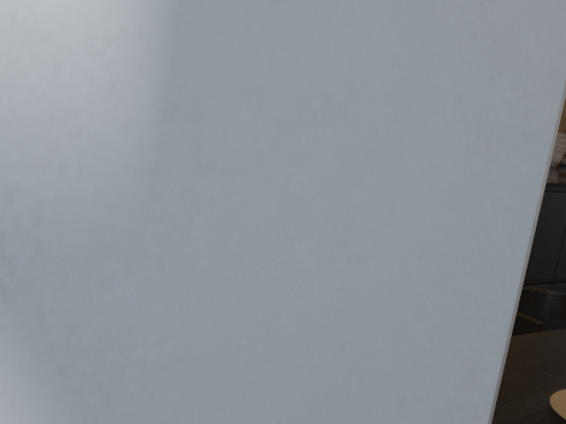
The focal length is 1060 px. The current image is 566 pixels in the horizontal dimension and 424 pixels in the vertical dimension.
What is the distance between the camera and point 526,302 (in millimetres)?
3225

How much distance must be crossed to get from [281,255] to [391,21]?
55 millimetres

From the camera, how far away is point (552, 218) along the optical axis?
445 centimetres

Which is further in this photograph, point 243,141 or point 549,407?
point 549,407

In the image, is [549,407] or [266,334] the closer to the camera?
[266,334]

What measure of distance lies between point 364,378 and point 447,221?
4 cm

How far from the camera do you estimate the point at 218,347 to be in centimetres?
21

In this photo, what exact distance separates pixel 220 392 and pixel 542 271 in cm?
443

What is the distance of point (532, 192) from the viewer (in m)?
0.28

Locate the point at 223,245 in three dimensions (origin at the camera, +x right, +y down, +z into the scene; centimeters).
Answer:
(-1, 1, 21)

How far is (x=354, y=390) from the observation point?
0.25 metres

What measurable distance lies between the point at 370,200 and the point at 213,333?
0.16ft

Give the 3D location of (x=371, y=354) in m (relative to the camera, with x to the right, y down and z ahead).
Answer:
(0.02, 0.03, 0.25)

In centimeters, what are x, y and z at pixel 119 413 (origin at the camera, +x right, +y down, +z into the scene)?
(-3, 4, 20)

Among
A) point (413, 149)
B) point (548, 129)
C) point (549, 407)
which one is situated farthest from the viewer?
point (549, 407)

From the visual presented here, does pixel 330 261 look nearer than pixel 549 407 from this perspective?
Yes

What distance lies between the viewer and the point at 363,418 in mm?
254

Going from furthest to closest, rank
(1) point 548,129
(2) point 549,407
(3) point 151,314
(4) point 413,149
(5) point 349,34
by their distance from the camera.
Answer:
(2) point 549,407 > (1) point 548,129 > (4) point 413,149 > (5) point 349,34 > (3) point 151,314

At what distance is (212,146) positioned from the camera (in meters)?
0.20

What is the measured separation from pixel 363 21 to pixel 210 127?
0.04m

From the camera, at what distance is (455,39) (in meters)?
0.24

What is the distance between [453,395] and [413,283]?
0.04 meters

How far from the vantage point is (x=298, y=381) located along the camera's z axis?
9.3 inches
